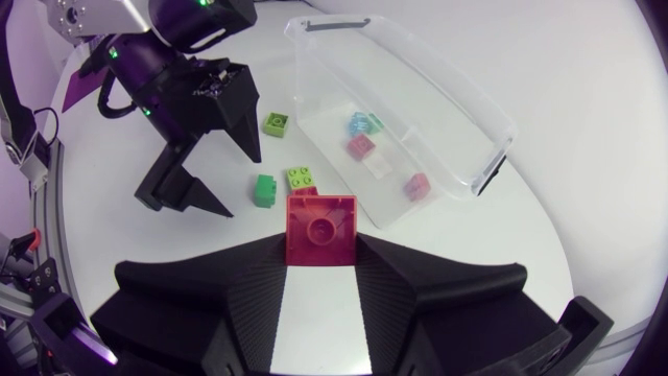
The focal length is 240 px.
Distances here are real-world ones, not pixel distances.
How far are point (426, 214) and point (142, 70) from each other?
391 mm

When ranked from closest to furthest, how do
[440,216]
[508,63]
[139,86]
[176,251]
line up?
1. [139,86]
2. [176,251]
3. [440,216]
4. [508,63]

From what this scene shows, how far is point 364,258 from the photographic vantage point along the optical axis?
3.29 inches

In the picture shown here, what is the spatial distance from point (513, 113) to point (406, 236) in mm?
430

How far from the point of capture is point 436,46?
0.508 meters

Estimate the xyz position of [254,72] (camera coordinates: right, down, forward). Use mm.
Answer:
(-148, -218, 453)

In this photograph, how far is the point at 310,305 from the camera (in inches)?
9.79

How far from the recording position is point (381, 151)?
1.127ft

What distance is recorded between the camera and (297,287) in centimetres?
25.8

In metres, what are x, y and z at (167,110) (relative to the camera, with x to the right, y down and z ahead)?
(-0.118, -0.050, 0.146)

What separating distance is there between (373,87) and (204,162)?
0.859 feet

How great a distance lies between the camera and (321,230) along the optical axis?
9.9 centimetres

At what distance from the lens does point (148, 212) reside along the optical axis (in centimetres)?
26.2

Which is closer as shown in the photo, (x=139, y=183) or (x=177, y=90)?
(x=177, y=90)

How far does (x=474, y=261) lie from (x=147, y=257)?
0.482 m

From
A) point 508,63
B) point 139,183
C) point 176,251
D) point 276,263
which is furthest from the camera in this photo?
point 508,63

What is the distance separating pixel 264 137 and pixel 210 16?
0.254 metres

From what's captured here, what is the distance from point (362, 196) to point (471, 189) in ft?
0.613

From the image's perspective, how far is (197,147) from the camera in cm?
33.3

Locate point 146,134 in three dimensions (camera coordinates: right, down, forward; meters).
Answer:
(-0.311, -0.073, 0.326)

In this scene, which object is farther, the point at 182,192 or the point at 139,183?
the point at 139,183

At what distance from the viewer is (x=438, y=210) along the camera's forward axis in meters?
0.353

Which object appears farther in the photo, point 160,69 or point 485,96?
point 485,96
